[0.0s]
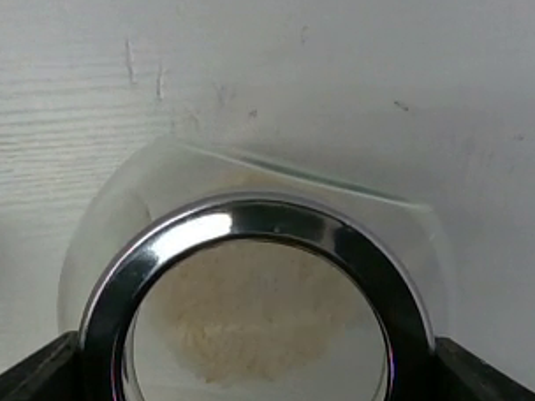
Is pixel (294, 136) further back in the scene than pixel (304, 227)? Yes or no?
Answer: Yes
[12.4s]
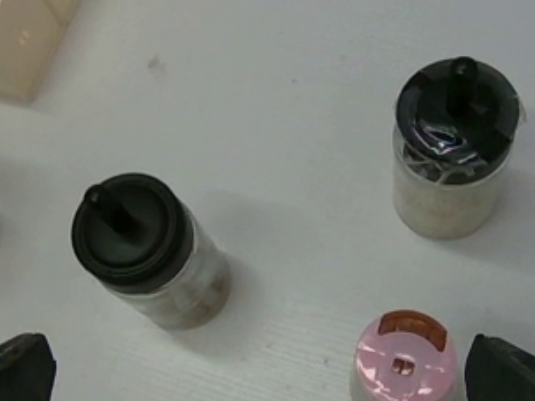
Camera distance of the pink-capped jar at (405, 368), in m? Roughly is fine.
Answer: 0.31 metres
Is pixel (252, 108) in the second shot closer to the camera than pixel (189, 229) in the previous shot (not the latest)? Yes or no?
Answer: No
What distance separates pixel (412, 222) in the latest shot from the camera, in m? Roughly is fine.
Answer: 0.43 metres
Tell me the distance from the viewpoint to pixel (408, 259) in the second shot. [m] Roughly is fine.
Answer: 0.44 metres
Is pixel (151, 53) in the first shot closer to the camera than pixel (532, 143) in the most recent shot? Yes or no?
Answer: Yes
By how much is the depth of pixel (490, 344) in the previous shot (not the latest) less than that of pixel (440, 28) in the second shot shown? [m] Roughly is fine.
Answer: 0.23 metres
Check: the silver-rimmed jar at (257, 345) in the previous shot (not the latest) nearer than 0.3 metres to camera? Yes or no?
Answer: Yes
